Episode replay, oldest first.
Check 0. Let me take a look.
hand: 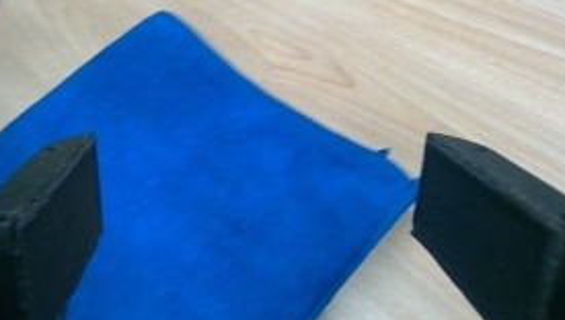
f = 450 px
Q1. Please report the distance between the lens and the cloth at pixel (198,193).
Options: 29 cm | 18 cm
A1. 18 cm

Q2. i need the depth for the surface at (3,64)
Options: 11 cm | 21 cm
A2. 21 cm

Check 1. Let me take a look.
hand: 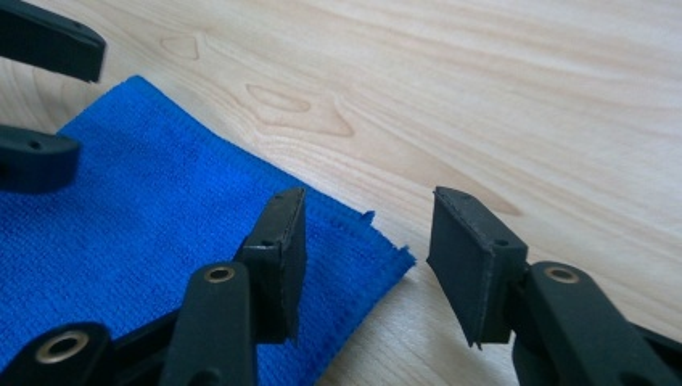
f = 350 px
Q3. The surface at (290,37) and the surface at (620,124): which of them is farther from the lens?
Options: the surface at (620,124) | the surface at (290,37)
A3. the surface at (290,37)

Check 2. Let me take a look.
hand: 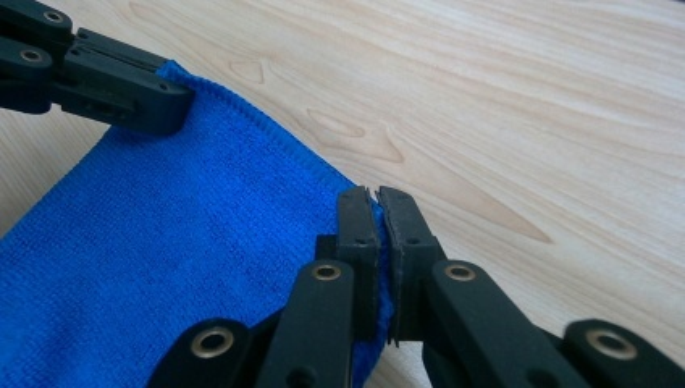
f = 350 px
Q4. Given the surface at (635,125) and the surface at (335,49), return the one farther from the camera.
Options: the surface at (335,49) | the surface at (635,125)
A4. the surface at (335,49)

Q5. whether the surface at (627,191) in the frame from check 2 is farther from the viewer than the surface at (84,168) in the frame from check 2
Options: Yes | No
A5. Yes

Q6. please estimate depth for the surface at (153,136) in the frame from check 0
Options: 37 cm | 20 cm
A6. 20 cm

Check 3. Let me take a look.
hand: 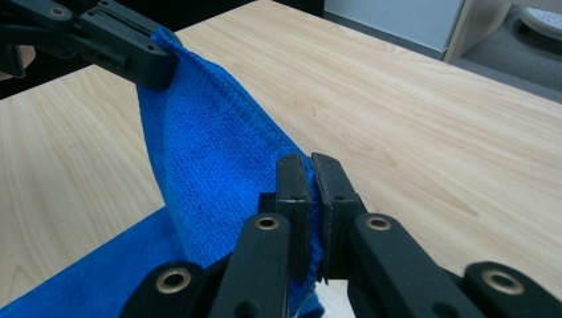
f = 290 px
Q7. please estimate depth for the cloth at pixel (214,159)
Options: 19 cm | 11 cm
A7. 11 cm

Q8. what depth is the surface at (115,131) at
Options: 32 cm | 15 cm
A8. 32 cm

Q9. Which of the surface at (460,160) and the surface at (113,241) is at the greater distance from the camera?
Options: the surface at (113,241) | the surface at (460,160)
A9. the surface at (460,160)

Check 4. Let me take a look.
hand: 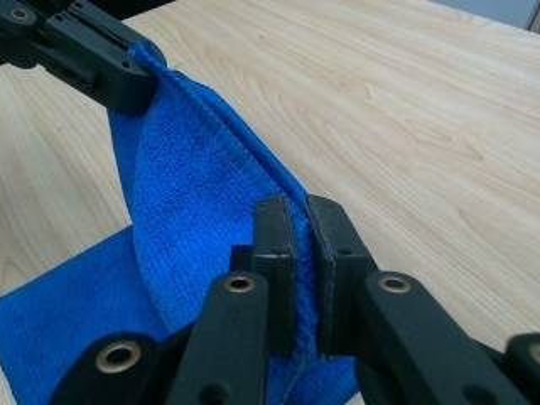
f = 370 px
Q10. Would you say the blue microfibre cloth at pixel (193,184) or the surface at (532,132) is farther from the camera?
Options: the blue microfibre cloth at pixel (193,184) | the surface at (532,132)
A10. the surface at (532,132)

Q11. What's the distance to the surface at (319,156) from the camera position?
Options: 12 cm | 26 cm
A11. 26 cm

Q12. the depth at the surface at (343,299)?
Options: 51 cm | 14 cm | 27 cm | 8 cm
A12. 8 cm

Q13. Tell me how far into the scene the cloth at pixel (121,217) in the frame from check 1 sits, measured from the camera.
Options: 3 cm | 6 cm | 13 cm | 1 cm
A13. 13 cm

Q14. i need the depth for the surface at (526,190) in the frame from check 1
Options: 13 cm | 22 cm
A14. 13 cm

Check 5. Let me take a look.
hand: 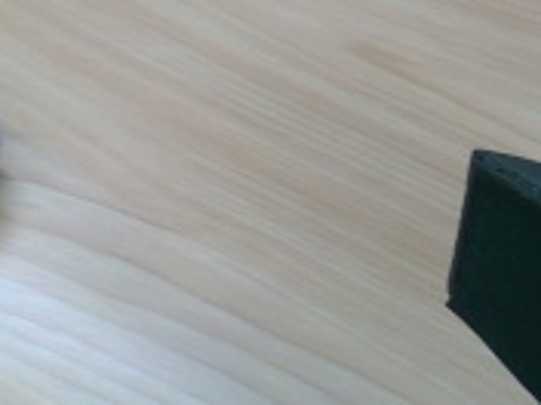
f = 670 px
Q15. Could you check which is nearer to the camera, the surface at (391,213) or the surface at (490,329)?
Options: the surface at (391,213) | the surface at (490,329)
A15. the surface at (490,329)

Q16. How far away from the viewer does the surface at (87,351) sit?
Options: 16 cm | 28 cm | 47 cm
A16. 16 cm

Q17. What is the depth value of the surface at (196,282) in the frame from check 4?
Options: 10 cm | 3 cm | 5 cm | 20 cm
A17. 10 cm

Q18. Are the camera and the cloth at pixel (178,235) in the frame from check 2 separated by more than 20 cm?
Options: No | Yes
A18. No

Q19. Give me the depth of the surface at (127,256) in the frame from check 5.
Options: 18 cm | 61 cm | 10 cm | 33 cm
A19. 18 cm

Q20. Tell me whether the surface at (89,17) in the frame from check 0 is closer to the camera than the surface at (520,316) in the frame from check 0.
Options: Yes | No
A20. No

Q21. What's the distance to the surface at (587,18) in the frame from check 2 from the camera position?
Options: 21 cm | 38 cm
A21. 21 cm

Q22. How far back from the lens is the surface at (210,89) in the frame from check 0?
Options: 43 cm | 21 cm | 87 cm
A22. 21 cm

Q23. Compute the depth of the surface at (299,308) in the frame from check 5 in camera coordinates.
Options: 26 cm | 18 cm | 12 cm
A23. 18 cm

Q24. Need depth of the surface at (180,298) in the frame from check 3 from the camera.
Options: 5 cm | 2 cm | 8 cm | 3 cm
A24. 5 cm

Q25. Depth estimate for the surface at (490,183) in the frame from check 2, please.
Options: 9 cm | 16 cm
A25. 16 cm

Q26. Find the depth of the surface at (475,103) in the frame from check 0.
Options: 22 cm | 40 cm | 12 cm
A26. 22 cm

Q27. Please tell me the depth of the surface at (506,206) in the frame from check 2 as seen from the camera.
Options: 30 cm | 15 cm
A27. 15 cm

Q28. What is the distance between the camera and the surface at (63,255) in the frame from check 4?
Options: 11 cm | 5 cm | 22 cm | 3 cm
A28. 22 cm

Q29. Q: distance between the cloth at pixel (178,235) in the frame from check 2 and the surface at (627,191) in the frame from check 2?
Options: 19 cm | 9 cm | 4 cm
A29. 19 cm

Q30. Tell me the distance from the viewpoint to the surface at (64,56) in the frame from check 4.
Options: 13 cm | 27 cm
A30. 13 cm

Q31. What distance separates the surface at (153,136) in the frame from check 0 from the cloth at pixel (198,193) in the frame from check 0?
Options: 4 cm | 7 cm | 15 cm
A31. 4 cm

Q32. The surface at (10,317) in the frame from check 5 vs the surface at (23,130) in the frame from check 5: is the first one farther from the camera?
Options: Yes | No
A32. No

